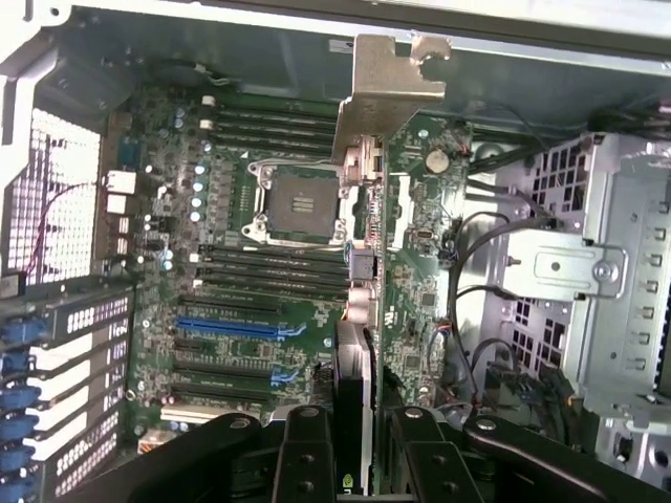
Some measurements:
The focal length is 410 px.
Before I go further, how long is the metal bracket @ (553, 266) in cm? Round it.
9 centimeters.
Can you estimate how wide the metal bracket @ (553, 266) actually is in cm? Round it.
5 centimeters.
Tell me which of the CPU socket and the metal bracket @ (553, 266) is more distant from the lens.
The CPU socket.
